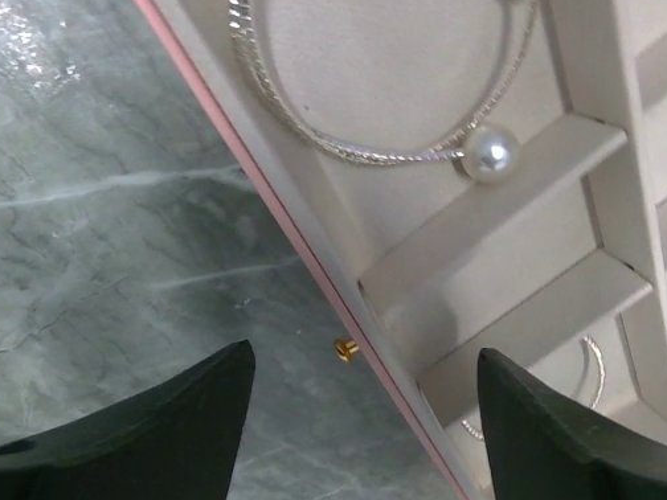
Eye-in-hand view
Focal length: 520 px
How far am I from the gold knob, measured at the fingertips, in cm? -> 0.6
